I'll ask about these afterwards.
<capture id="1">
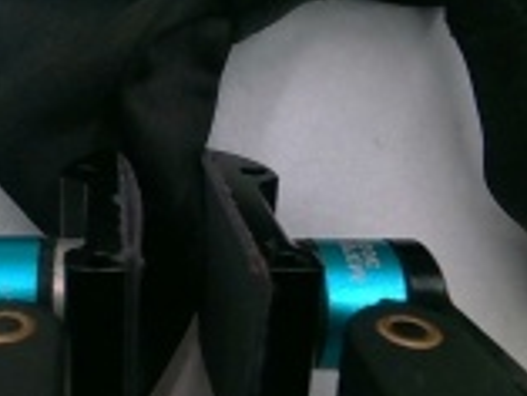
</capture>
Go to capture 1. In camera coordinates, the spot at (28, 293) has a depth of 7 centimeters.
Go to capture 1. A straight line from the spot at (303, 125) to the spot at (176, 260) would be 4 centimeters long.
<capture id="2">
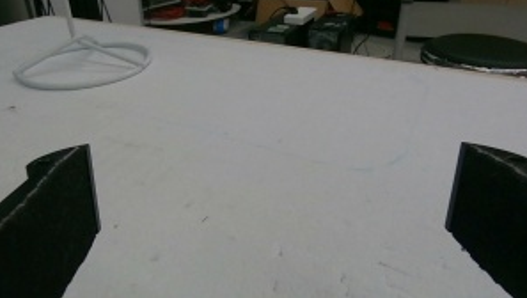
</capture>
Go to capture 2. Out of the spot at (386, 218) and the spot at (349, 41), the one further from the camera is the spot at (349, 41).
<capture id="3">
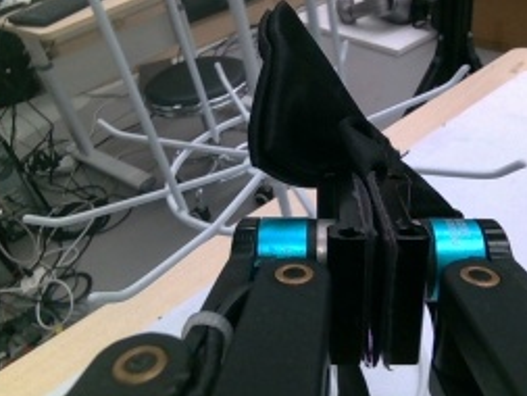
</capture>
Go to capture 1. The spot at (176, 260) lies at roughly 9 centimeters from the camera.
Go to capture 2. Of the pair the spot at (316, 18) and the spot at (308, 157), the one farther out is the spot at (316, 18).
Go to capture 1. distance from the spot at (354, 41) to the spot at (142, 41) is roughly 4 centimeters
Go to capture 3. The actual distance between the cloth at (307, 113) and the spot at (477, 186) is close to 39 centimeters.
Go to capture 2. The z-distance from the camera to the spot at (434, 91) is 33 centimeters.
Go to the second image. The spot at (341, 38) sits 172 centimeters from the camera.
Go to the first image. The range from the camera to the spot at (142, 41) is 9 centimeters.
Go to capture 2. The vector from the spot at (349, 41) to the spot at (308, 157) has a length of 172 centimeters.
